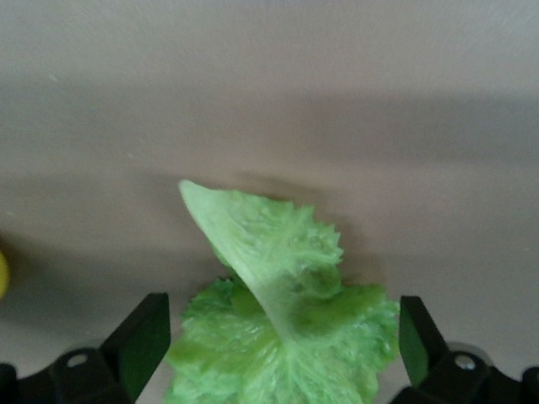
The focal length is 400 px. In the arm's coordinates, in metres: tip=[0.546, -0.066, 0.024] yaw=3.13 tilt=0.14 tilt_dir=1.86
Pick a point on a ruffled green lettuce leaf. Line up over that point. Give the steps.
Ruffled green lettuce leaf: pixel (281, 324)
Going straight down, the gripper lands at: (287, 304)
Gap right in the picture: about -0.003 m
Gap up in the picture: about -0.009 m
Picture right, in the arm's axes = (cos(yaw), sin(yaw)) = (cos(3.13), sin(3.13)) = (-1.000, 0.012)
Picture up, in the arm's axes = (-sin(yaw), cos(yaw)) = (-0.012, -1.000)
Move = gap right * picture right + gap up * picture up = -0.003 * (-1.000, 0.012) + (-0.009) * (-0.012, -1.000) = (0.003, 0.009) m
Target = tip + move = (0.546, -0.066) + (0.003, 0.009) = (0.549, -0.057) m
Length of the move = sqrt(0.003^2 + 0.009^2) = 0.009 m
Lined up already (within 0.02 m)? 0.009 < 0.02, so yes
